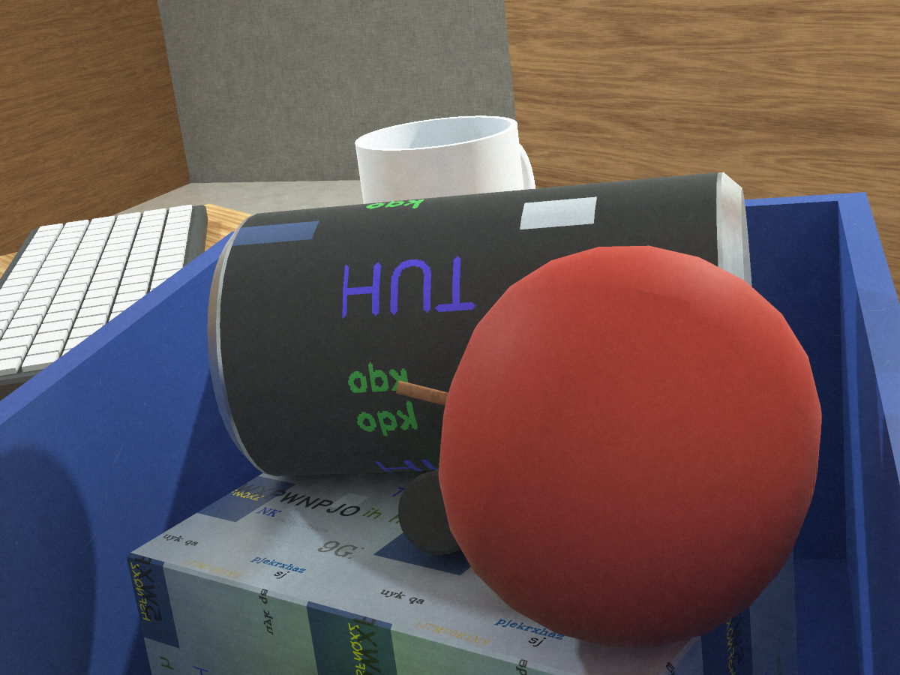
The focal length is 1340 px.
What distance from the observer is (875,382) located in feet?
0.859

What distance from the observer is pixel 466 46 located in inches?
168.86

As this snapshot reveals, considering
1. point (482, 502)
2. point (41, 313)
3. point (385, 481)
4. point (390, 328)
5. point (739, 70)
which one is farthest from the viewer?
point (739, 70)

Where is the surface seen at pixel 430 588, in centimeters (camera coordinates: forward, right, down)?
(27.7, -0.4, 5.2)

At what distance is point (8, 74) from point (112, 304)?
360.5 centimetres

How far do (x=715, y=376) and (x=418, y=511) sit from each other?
9.0cm

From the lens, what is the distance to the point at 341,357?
0.977ft

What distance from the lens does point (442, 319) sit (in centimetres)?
29.2

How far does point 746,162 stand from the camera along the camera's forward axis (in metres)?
1.038

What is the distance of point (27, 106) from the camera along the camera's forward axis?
4169mm

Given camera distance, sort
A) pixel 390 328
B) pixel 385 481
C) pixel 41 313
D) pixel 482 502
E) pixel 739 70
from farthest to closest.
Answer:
1. pixel 739 70
2. pixel 41 313
3. pixel 385 481
4. pixel 390 328
5. pixel 482 502

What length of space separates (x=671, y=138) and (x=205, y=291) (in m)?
0.758

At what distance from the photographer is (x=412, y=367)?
0.294m

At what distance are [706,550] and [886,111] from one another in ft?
2.547

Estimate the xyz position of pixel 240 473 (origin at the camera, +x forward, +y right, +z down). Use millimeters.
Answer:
(419, -66, 43)

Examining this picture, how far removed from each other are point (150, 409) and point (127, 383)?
0.014 m

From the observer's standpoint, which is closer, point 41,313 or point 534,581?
point 534,581

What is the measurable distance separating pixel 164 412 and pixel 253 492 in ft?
0.164

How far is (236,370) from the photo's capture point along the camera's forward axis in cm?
30.4

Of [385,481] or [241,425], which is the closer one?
[241,425]

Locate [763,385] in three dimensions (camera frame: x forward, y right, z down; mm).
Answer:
(217, 51, 8)

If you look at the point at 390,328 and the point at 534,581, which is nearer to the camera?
the point at 534,581

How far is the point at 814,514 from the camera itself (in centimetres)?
42.2
